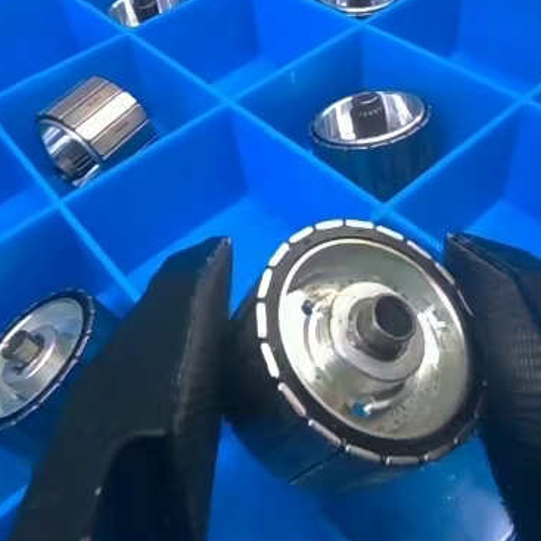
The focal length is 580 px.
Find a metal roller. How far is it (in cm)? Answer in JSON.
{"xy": [357, 370], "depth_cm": 7.8}
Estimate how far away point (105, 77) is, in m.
0.189
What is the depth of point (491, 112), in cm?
15.3
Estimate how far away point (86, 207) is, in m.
0.145
